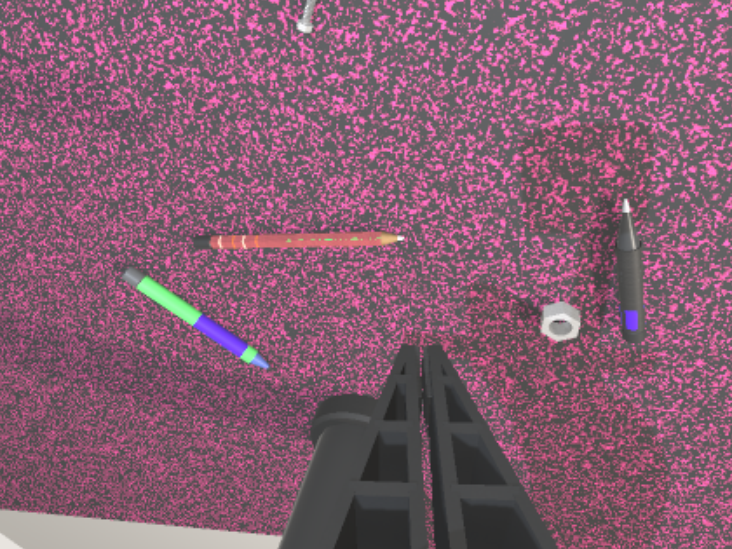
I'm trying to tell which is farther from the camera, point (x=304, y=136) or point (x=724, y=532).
point (x=724, y=532)
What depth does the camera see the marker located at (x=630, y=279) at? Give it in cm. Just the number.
23.9
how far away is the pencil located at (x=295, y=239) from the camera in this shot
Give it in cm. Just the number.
28.7
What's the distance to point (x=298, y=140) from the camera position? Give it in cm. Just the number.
25.3
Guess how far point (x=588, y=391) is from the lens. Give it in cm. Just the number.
31.1
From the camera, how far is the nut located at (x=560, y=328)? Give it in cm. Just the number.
27.9
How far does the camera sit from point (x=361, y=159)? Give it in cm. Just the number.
25.0
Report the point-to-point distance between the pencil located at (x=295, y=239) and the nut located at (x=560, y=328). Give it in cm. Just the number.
16.2
